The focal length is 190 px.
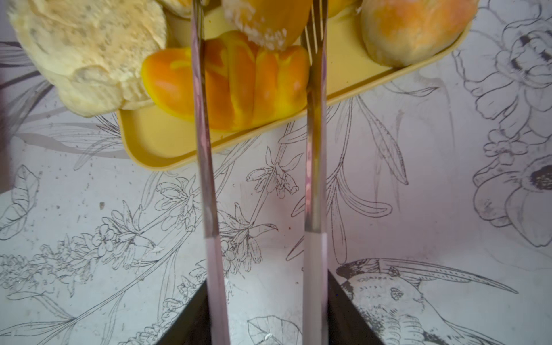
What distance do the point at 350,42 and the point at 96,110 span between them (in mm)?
196

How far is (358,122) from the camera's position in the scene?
147mm

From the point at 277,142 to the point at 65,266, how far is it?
0.664 ft

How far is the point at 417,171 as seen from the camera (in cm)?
13.8

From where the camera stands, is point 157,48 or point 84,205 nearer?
point 157,48

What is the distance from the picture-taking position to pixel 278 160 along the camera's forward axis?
0.495 feet

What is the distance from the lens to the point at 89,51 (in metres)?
0.119

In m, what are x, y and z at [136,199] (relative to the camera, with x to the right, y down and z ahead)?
(-0.112, 0.023, 0.161)

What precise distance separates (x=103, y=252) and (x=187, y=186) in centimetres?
8.7

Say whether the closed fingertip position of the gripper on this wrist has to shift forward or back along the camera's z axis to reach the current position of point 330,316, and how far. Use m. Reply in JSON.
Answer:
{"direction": "back", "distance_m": 0.023}

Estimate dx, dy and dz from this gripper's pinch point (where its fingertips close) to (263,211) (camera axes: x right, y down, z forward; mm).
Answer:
(-7, -21, 52)

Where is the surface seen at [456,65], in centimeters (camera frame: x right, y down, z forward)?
(13.7, -7.1, 14.3)

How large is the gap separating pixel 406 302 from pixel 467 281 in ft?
0.134

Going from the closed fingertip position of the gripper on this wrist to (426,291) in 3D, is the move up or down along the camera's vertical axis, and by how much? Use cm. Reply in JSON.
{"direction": "down", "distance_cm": 2.5}

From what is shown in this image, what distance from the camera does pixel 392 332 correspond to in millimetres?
128

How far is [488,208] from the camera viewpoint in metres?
0.130

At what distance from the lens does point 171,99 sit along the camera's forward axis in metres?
0.113

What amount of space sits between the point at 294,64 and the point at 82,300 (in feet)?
0.767

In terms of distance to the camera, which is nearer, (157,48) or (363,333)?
(363,333)

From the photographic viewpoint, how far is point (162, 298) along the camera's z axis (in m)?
0.149

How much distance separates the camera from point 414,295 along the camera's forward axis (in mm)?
129

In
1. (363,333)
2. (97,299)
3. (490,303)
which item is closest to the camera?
(363,333)

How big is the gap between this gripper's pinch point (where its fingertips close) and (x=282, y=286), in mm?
53

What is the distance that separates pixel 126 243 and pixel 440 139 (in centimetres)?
25.1

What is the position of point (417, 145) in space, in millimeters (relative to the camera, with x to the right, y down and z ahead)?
(106, -16, 140)

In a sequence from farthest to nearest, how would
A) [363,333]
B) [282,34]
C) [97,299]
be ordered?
[97,299] → [282,34] → [363,333]

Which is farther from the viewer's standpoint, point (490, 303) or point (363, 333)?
point (490, 303)
